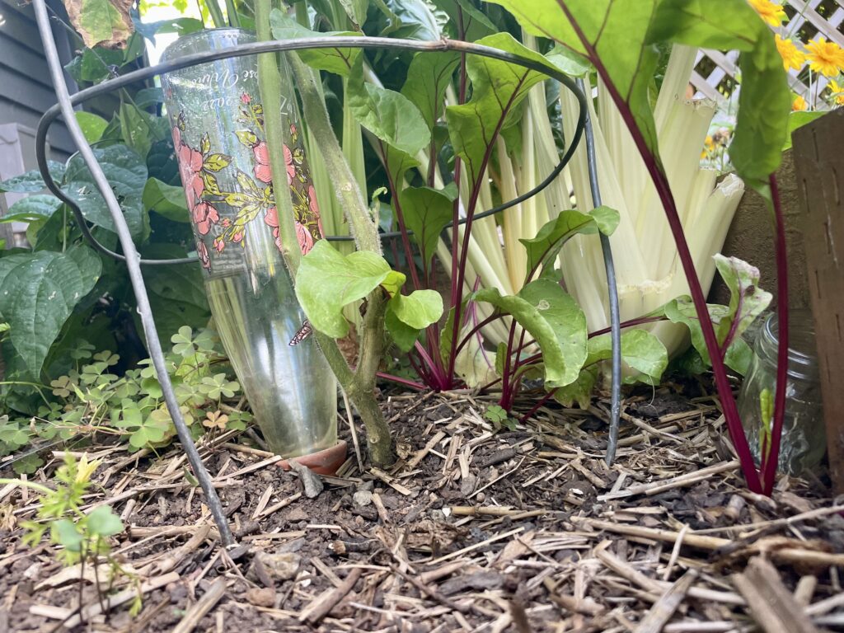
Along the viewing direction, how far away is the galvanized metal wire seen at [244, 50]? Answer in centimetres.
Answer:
32.1
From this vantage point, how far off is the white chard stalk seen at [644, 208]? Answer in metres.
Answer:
0.528
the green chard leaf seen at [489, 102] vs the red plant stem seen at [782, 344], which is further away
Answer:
green chard leaf
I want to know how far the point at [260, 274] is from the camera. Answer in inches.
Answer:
17.0
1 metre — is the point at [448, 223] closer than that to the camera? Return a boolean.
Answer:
true
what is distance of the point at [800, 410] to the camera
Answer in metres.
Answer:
0.365
